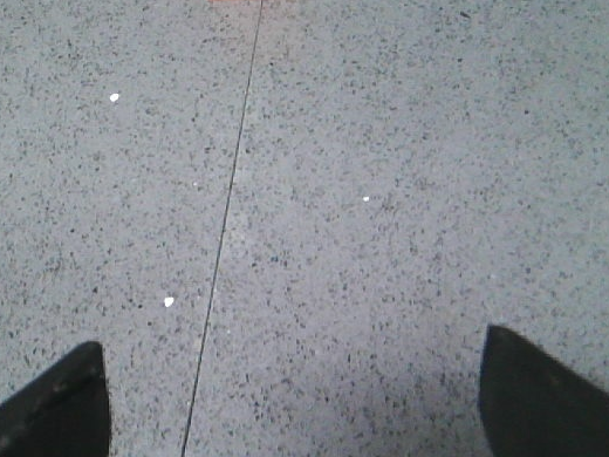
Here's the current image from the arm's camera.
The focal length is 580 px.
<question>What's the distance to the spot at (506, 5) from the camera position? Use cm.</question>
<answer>About 34.3 cm.</answer>
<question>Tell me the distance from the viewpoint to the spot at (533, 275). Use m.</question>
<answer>About 0.277 m.</answer>
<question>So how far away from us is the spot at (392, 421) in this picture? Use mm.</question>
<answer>About 256 mm.</answer>
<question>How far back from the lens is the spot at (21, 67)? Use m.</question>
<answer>About 0.355 m.</answer>
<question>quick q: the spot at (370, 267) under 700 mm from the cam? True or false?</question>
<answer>True.</answer>
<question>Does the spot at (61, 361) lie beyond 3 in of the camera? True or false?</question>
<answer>True.</answer>
